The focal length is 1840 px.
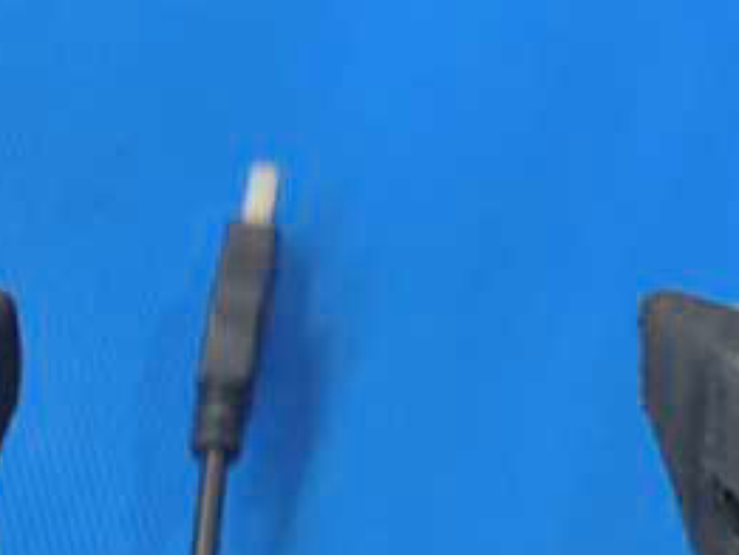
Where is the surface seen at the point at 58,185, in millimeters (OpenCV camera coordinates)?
(-47, -14, 276)

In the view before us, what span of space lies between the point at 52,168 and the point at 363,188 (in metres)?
0.047

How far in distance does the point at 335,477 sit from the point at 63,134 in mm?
71

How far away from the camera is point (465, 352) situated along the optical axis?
267 millimetres

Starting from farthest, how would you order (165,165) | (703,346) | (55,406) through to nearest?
(165,165) > (55,406) > (703,346)

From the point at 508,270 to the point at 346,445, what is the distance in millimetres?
40

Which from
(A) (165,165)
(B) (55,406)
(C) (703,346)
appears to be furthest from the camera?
(A) (165,165)

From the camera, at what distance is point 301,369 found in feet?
0.860

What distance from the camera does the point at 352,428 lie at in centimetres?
25.8

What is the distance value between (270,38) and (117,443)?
0.079 metres

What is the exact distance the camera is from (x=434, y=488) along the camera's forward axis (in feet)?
0.832

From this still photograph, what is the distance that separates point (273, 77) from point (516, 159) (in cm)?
4.1

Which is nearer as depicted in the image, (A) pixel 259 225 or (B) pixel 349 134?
(A) pixel 259 225

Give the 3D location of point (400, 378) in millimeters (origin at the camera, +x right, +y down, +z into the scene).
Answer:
(4, 14, 263)

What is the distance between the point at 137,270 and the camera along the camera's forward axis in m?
0.269

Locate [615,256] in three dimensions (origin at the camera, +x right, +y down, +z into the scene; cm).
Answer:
(3.7, -0.3, 28.1)

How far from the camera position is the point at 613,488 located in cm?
25.7

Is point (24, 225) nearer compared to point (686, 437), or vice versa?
point (686, 437)

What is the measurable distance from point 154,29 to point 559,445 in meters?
0.096

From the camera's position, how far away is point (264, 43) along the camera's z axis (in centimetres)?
29.8

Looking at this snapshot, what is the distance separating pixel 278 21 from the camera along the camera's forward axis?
0.987ft

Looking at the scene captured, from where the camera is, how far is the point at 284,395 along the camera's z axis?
259mm
